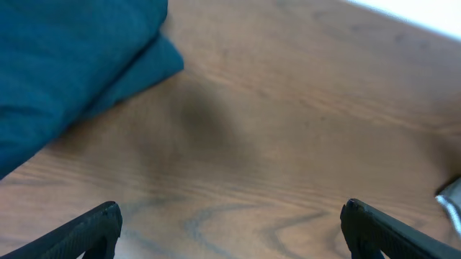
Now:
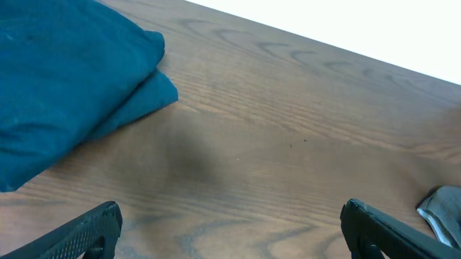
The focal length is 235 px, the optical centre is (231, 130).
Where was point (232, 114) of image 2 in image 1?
[244, 86]
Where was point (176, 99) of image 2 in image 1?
[182, 68]
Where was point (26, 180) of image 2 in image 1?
[10, 170]
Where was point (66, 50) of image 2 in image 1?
[45, 11]
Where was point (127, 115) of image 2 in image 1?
[126, 89]
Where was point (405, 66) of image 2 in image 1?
[446, 31]
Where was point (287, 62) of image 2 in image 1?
[308, 25]
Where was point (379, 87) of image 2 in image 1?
[412, 57]
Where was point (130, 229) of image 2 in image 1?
[132, 213]
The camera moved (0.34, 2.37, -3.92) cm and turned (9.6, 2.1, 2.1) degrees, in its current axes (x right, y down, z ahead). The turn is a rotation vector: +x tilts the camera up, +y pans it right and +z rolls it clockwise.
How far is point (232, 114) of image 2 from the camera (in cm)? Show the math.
Same point in image 1: (244, 86)
Lens distortion: small
With the camera's turn undone = (244, 86) rotated by (-9.6, -2.1, -2.1) degrees = (234, 126)
Disparity in y = 126 - 114 = 12 px
Pixels from centre = 126 - 130 = -4 px
Depth = (focal length · move down - pixels from centre · move ahead) / disparity = (235 · 2.37 - (-4) · (-3.92)) / 12 = (556.95 - 15.68) / 12 = 541.27 / 12 = 45.1 cm
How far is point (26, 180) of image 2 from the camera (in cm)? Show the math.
Same point in image 1: (10, 170)
Lens distortion: small
With the camera's turn undone = (10, 170) rotated by (-9.6, -2.1, -2.1) degrees = (-16, 224)
Disparity in y = 224 - 180 = 44 px
Pixels from centre = 224 - 130 = 94 px
Depth = (focal length · move down - pixels from centre · move ahead) / disparity = (235 · 2.37 - 94 · (-3.92)) / 44 = (556.95 - (-368.48)) / 44 = 925.43 / 44 = 21.0 cm
